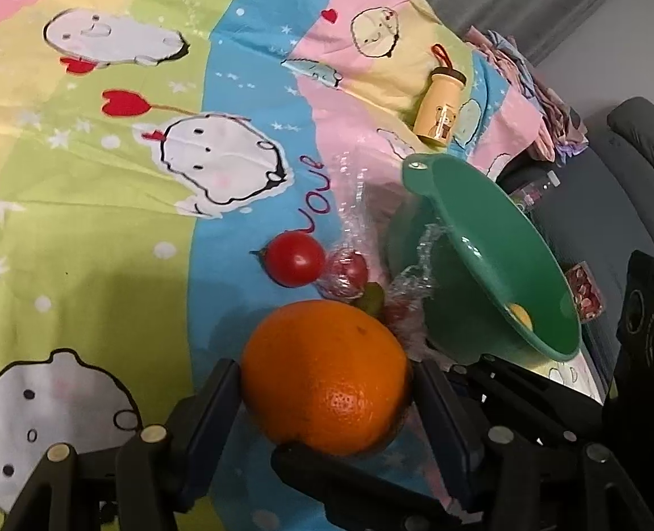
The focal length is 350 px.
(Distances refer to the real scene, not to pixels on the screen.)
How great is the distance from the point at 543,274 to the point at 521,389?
0.753 feet

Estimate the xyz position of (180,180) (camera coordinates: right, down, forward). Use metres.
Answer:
(-0.091, -0.053, 0.199)

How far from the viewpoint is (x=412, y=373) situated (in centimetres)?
11.6

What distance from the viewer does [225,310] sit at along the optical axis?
16.8 centimetres

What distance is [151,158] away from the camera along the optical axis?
7.68 inches

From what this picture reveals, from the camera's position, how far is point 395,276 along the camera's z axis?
9.66 inches

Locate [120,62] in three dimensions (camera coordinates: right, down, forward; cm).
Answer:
(-18.3, -18.2, 23.0)

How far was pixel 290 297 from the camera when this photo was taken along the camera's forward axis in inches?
7.80

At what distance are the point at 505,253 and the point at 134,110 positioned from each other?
0.379 m

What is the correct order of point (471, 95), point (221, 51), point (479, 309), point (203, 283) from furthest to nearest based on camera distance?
point (471, 95) → point (221, 51) → point (479, 309) → point (203, 283)

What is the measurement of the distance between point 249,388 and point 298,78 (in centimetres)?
43.0

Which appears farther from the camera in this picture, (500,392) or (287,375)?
(500,392)

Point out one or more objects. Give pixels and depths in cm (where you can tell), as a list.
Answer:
- big orange (326, 378): 9.9 cm
- bowl (491, 270)
- yellow bottle (440, 105): 52.2 cm

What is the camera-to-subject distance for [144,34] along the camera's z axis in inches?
10.96

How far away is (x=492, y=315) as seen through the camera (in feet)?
0.635

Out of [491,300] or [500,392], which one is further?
[491,300]

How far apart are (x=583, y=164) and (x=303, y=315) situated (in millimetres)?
1025

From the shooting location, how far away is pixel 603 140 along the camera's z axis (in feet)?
2.671
